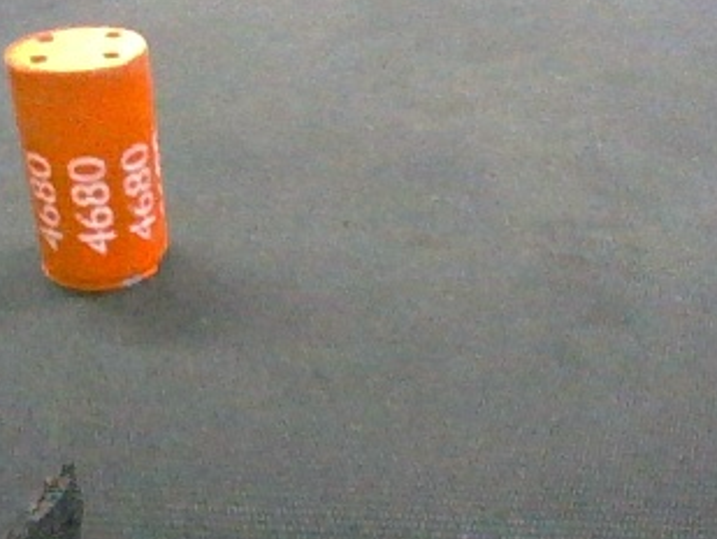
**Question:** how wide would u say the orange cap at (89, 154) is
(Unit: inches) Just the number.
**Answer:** 1.7

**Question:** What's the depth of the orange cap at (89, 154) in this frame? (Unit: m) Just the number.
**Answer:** 0.300

